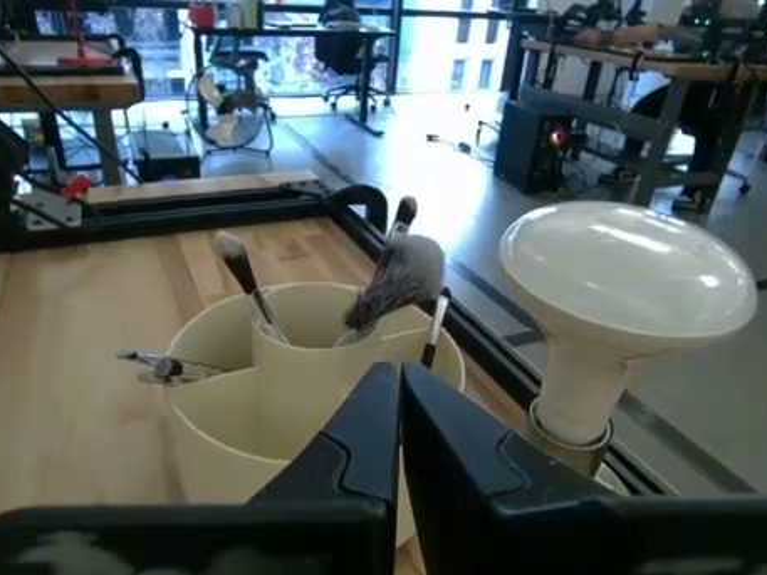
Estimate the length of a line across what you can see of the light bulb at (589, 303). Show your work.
True size ≈ 7.5 cm
Edges: (511, 225), (643, 358)
Apparent size = √((643 − 511)² + (358 − 225)²) = 187 px
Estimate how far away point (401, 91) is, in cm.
484.7
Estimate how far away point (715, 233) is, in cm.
286.9
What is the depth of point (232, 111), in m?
3.486
